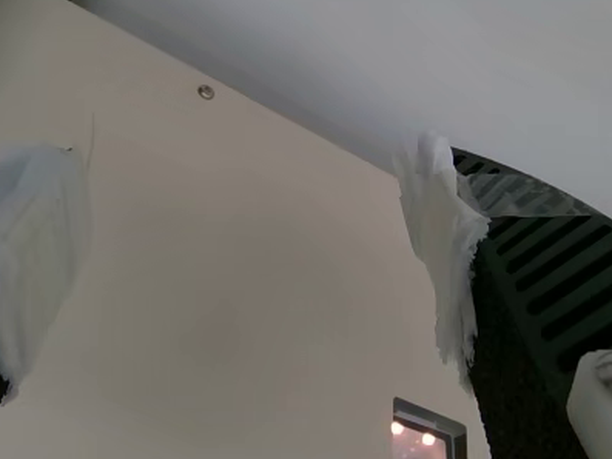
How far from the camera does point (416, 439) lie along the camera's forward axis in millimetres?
417

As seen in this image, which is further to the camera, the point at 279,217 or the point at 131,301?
the point at 279,217

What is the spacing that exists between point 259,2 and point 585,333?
1.480 ft

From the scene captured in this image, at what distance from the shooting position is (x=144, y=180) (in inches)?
15.80

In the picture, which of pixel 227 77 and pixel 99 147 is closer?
pixel 99 147

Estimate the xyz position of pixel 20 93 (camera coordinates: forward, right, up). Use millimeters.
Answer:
(384, -188, 90)

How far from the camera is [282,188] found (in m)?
0.465

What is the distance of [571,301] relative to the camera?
0.085m

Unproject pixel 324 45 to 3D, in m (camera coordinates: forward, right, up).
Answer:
(0.500, 0.016, 0.157)

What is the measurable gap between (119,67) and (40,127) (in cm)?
8.7

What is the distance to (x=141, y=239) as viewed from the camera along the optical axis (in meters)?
0.379

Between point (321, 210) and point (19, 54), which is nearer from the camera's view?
point (19, 54)

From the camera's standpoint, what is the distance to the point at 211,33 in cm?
50.4

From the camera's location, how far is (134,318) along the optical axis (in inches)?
13.87

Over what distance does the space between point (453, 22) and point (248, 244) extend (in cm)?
24.3

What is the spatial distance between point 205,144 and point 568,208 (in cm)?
37.0

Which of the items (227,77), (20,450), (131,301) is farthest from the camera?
(227,77)

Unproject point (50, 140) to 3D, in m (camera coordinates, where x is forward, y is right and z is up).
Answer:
(0.379, -0.165, 0.057)

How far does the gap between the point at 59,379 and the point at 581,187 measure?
490 millimetres

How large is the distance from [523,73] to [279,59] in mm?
208

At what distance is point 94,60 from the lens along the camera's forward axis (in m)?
0.429

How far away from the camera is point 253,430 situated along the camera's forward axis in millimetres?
359

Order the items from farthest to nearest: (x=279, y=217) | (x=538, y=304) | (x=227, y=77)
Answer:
(x=227, y=77)
(x=279, y=217)
(x=538, y=304)
